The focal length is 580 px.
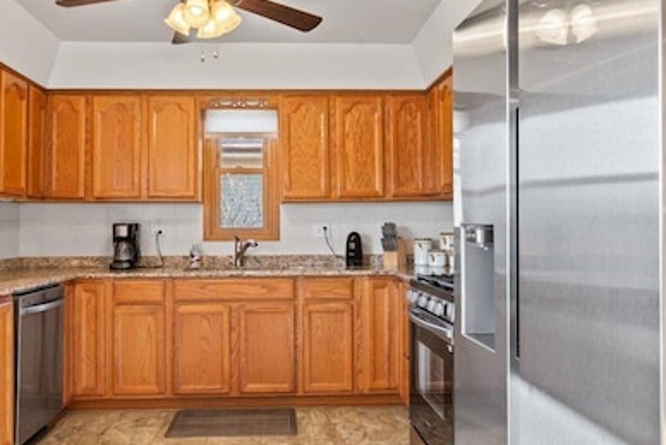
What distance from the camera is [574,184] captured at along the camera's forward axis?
1.14 m

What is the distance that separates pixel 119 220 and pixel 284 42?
189 cm

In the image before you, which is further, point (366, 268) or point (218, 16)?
point (366, 268)

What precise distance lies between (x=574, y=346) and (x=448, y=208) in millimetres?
3548

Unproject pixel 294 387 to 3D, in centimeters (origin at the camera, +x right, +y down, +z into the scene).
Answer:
(-27, 115, 400)

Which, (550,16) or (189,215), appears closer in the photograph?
(550,16)

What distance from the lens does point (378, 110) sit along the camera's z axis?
14.5 feet

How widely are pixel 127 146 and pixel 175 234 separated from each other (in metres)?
0.78

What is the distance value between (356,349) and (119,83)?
8.60 feet

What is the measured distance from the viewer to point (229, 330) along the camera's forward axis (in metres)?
3.97

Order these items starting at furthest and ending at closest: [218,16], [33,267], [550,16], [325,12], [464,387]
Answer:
[33,267], [325,12], [218,16], [464,387], [550,16]

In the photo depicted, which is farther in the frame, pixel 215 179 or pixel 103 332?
pixel 215 179

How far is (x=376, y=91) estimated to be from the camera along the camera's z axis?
4407 mm

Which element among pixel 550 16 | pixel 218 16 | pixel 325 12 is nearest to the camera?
pixel 550 16

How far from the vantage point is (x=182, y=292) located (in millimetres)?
3937

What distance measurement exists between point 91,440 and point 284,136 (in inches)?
96.4

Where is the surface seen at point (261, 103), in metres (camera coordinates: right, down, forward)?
(-0.55, -0.91, 4.42)

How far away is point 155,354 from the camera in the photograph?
12.9 feet

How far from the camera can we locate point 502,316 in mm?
1471

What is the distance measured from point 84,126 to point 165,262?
3.92ft

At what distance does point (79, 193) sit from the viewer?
4.20 metres

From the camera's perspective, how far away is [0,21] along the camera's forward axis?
333 cm

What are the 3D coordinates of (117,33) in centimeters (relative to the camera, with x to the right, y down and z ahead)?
(-152, -133, 398)
